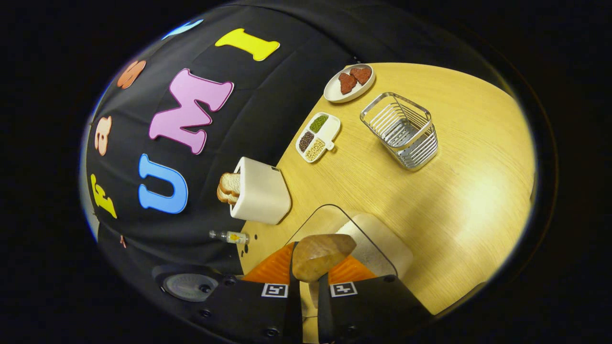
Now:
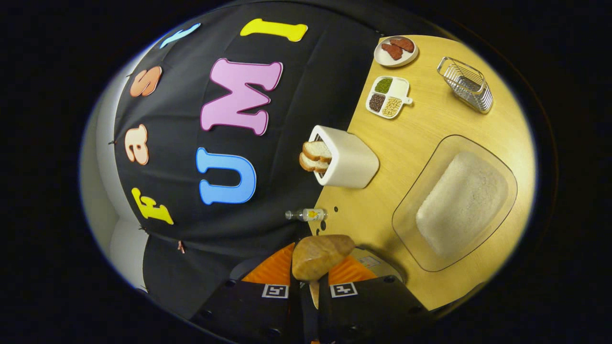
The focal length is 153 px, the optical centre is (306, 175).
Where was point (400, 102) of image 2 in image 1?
[323, 146]
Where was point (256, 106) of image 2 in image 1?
[198, 125]
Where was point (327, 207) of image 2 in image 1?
[250, 233]
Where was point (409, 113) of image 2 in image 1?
[329, 160]
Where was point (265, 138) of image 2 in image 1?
[201, 158]
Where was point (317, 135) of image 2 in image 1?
[239, 168]
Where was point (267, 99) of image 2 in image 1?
[209, 120]
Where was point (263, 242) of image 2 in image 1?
[192, 254]
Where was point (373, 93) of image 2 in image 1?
[307, 130]
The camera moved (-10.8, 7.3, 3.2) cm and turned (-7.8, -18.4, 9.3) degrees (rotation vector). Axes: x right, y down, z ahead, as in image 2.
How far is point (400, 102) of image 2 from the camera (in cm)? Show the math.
Match in image 1: (323, 146)
Lens distortion: too large to triangulate
Depth ≈ 31.7 cm
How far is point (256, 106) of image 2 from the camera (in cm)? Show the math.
Match in image 1: (198, 125)
Lens distortion: too large to triangulate
Depth ≈ 53.1 cm
